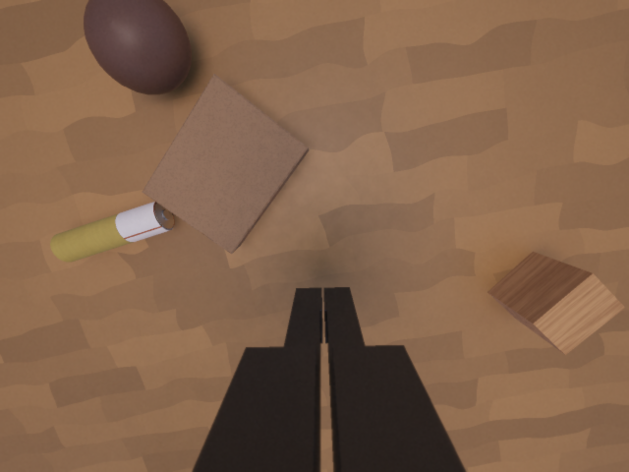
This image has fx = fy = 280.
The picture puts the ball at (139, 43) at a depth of 115 millimeters.
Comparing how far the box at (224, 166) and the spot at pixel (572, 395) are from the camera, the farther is the spot at pixel (572, 395).
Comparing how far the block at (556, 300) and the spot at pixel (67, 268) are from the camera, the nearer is the block at (556, 300).
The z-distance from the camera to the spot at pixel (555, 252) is 176 millimeters.
